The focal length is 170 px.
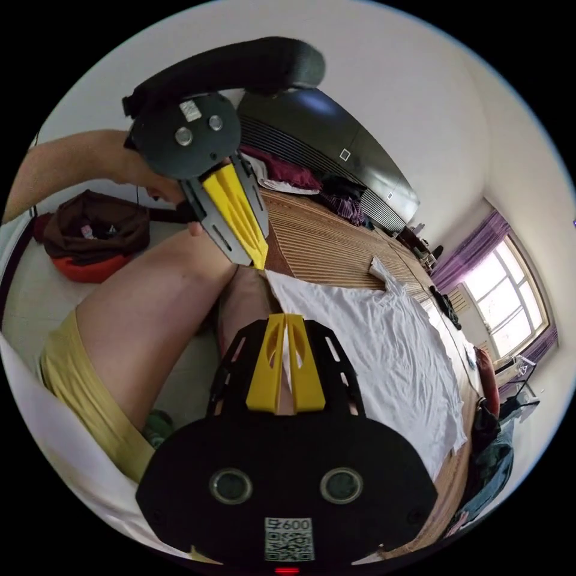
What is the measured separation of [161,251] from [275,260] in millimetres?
241

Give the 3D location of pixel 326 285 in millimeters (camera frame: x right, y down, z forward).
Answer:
(102, -21, 432)

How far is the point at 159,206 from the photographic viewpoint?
106.3 cm

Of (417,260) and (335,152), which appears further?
(417,260)

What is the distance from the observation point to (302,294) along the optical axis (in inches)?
13.79

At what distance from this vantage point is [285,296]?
0.321 metres

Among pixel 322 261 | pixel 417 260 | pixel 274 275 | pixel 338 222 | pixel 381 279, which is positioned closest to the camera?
pixel 274 275

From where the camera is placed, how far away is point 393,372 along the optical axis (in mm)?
349

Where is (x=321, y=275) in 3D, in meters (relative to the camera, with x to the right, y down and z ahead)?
(0.092, -0.050, 0.453)

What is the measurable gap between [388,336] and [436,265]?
470.0 cm

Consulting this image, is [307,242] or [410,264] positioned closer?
[307,242]

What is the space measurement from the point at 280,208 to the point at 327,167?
0.982m

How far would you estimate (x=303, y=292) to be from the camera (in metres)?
0.356

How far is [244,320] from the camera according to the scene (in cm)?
32.7

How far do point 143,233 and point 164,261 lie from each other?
39.96 inches

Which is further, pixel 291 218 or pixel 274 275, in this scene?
pixel 291 218

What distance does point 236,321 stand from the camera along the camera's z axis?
13.38 inches

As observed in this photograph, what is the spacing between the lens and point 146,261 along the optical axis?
206 millimetres

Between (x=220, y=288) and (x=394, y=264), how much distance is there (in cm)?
104.9

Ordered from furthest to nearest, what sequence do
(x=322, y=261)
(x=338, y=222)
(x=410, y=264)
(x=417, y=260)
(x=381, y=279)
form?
(x=417, y=260), (x=410, y=264), (x=338, y=222), (x=381, y=279), (x=322, y=261)

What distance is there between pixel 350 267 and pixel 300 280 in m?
0.285

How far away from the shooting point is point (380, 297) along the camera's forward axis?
1.780ft

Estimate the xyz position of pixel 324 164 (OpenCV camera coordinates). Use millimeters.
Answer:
(306, -1056, 1123)
